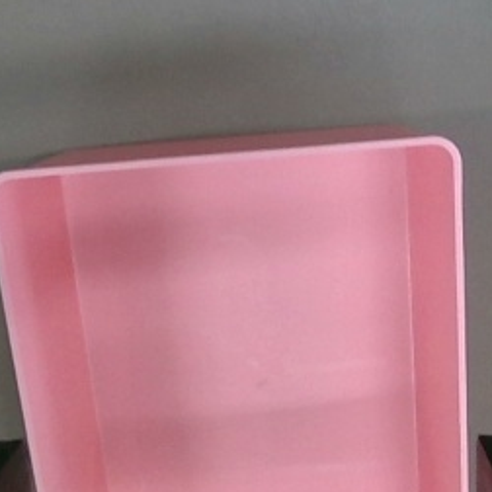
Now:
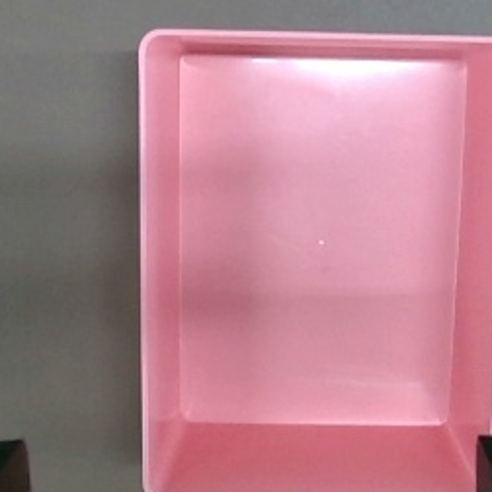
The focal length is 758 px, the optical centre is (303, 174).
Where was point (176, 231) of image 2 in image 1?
[82, 363]
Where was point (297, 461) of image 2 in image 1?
out of view
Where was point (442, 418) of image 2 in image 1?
out of view
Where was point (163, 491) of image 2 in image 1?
out of view
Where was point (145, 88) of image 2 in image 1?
out of view
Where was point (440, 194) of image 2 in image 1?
[386, 285]
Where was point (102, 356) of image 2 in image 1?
out of view
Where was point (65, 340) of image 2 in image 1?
out of view
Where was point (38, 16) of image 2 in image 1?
out of view
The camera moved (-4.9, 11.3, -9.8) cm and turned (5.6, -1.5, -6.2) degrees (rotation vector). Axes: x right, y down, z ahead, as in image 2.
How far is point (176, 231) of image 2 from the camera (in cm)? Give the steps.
Match in image 1: (82, 363)
Lens distortion: small
Without the rotation = (82, 363) rotated by (-5.6, 1.5, 6.2) degrees = (74, 417)
Parallax in y = 417 - 231 = 186 px
Pixels from centre = 417 - 174 = 243 px
Depth = (focal length × move down - pixels from centre × move ahead) / parallax = (758 × 11.3 - 243 × (-9.8)) / 186 = (8565.4 - (-2381.4)) / 186 = 10946.8 / 186 = 58.9 cm
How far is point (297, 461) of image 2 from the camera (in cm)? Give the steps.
Match in image 1: out of view, so can't triangulate
Depth ≈ 56.5 cm
